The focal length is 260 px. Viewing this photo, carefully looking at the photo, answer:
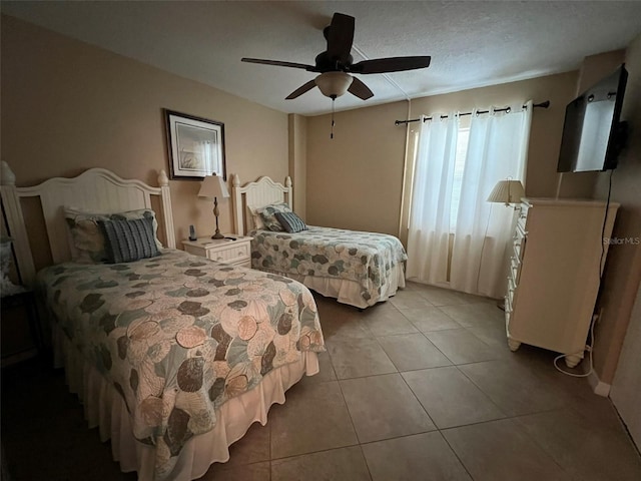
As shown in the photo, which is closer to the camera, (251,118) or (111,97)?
(111,97)

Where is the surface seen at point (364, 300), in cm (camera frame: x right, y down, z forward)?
(44, 60, 265)

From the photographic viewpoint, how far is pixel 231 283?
1.55 meters

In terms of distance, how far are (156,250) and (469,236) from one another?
3.24 m

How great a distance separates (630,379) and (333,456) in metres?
1.69

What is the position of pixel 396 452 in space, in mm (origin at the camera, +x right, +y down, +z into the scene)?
(372, 1042, 1289)

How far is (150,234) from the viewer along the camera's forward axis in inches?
83.9

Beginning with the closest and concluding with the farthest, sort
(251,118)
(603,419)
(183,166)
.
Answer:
(603,419), (183,166), (251,118)

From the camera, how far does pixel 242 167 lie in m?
3.39

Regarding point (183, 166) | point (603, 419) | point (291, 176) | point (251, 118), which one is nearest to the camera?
point (603, 419)

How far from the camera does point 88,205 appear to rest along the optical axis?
6.77ft

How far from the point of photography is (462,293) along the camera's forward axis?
3.22 m

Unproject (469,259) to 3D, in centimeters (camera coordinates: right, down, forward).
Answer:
(176, 22, 311)

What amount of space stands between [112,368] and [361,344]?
1.66 metres

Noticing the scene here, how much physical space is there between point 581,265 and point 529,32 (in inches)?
64.9

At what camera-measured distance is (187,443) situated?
3.45 feet

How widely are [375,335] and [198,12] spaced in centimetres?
268

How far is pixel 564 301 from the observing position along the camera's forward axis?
1853 millimetres

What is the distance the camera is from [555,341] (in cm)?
192

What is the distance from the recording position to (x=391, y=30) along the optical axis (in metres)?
1.83

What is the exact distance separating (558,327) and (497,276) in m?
1.14

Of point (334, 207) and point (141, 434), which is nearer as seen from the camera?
point (141, 434)

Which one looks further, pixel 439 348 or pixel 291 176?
pixel 291 176
